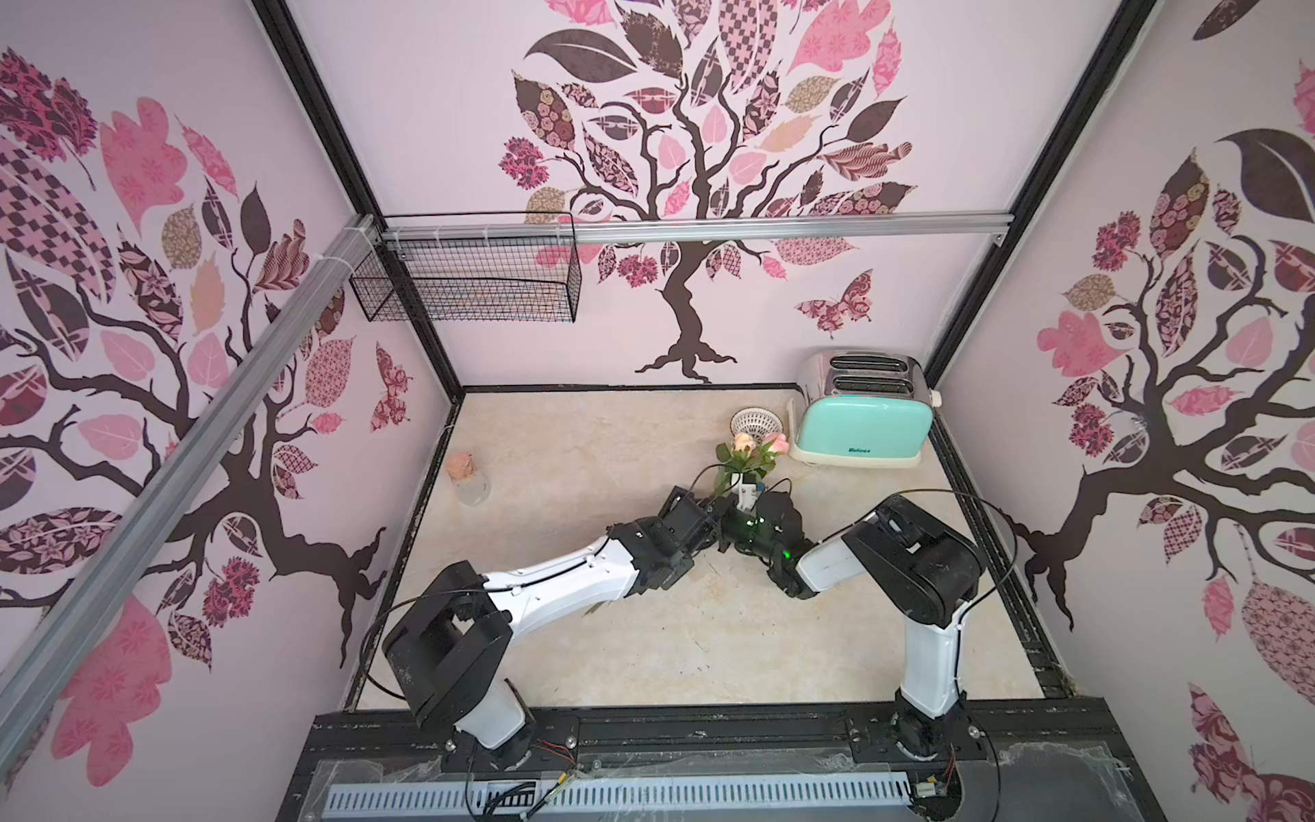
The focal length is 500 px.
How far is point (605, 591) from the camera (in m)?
0.56
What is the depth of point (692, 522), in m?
0.66
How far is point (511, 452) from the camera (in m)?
1.12
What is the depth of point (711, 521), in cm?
68.0
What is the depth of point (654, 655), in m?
0.84
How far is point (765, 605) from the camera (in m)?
0.89
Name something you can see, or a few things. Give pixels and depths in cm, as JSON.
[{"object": "glass jar with cork", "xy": [472, 487], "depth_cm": 99.1}, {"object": "mint green toaster", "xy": [859, 418], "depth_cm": 99.8}]
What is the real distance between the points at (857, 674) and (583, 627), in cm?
46.7
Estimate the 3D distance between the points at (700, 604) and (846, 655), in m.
0.26
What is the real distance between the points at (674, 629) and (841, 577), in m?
0.33
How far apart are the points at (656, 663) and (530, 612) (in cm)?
43.1
